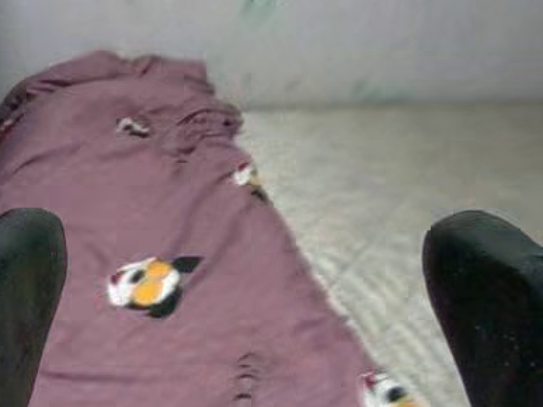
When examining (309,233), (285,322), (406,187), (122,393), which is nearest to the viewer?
(122,393)

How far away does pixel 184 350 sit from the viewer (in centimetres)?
62.5

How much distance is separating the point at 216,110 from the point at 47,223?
1.129 m

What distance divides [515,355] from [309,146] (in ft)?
3.821

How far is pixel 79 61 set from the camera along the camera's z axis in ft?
3.924

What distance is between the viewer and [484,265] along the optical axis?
3.33 inches

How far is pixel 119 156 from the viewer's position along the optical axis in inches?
38.86

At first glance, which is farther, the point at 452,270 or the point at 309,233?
the point at 309,233

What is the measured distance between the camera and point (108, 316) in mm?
667

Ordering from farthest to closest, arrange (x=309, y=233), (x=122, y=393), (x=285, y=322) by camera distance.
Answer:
(x=309, y=233) > (x=285, y=322) > (x=122, y=393)

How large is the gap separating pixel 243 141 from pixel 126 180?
355mm

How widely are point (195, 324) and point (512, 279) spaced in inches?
24.10

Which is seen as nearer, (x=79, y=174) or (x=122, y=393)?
(x=122, y=393)

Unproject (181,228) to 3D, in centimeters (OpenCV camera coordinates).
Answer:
(-13.4, 3.6, 83.6)

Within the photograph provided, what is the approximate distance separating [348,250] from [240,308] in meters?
0.245

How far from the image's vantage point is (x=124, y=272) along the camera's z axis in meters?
0.738

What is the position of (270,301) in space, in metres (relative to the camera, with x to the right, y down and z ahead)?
(-0.003, 0.121, 0.712)

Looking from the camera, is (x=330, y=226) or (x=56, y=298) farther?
(x=330, y=226)

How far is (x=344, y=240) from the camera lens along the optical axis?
0.900m

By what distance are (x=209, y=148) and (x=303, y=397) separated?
0.605 m

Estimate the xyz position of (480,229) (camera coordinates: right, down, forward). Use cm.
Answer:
(3.2, 0.4, 9.2)

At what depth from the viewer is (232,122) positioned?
3.958ft

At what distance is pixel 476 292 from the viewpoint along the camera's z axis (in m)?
0.087
